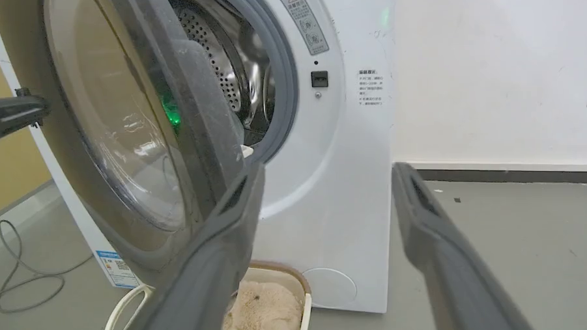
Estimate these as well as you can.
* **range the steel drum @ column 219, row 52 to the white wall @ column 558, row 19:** 859 millimetres
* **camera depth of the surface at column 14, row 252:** 1002 millimetres
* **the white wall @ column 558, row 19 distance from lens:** 711 millimetres
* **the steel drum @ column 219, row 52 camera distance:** 837 millimetres
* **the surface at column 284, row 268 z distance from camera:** 586 millimetres
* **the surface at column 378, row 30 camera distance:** 363 millimetres
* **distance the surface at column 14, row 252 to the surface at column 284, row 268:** 918 millimetres
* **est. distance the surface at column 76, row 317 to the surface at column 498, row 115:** 1176 millimetres
